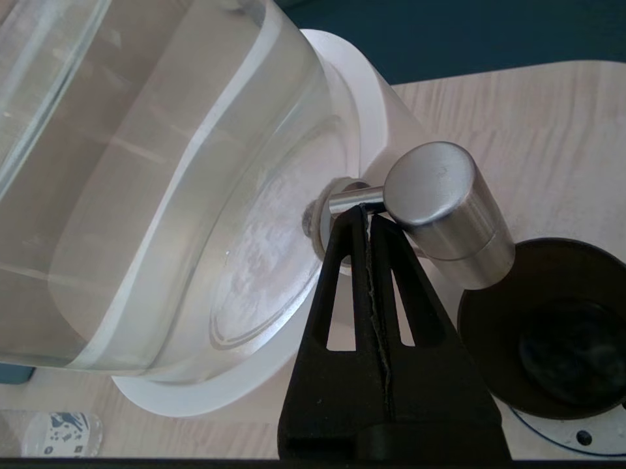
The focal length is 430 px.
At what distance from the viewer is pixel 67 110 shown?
11.1cm

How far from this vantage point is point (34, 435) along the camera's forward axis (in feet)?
1.834

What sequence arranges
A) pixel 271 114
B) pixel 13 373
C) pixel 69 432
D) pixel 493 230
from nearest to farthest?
pixel 493 230, pixel 271 114, pixel 69 432, pixel 13 373

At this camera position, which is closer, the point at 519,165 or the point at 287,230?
the point at 287,230

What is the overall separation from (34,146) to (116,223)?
32mm

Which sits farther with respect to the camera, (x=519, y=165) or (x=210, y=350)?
(x=519, y=165)

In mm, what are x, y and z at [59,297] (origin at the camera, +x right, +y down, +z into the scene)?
(-79, 20, 134)

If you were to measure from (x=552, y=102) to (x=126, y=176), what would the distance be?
368 mm

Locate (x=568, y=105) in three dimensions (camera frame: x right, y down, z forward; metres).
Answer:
(0.217, -0.110, 0.356)

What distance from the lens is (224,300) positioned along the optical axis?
0.160m

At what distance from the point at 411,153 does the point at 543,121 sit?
12.70 inches

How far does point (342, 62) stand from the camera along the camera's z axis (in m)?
0.198

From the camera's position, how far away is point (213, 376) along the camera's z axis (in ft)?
0.564

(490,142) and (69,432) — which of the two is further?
(69,432)

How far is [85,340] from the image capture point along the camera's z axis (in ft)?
0.479

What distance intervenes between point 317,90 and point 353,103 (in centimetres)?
1.9

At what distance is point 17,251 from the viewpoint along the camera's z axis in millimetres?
119

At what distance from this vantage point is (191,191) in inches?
5.65

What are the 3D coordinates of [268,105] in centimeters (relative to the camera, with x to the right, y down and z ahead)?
(-1.6, -4.6, 15.3)

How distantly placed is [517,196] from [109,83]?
13.21 inches

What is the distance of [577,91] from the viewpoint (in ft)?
1.165

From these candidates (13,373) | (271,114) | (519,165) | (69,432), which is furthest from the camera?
(13,373)

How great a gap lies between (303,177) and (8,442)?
60.3cm
